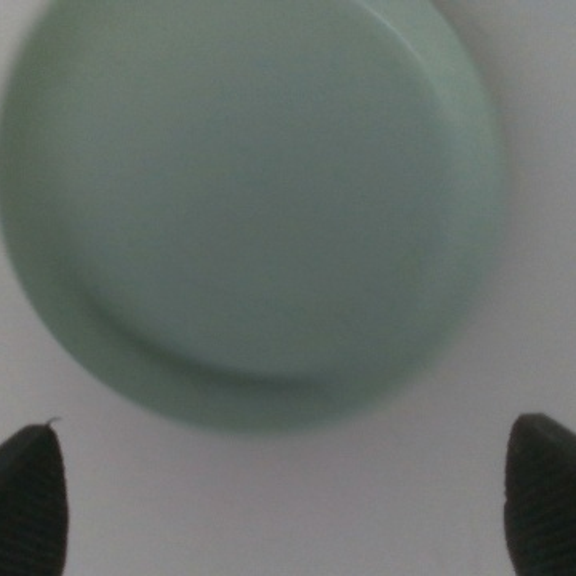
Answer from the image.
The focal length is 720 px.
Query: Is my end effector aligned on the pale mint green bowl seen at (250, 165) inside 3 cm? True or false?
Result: true
